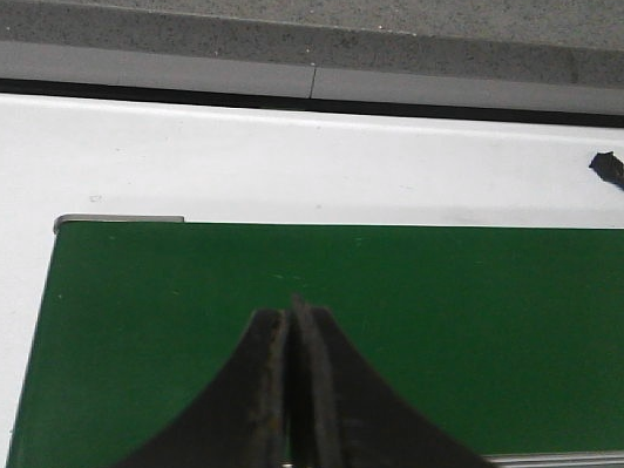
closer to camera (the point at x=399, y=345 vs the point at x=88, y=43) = The point at x=399, y=345.
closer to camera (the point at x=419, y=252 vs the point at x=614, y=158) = The point at x=419, y=252.
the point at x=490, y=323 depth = 14.1 inches.
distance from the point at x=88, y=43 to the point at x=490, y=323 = 14.9 inches.
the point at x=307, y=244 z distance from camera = 14.6 inches.
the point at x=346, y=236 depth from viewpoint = 15.0 inches.
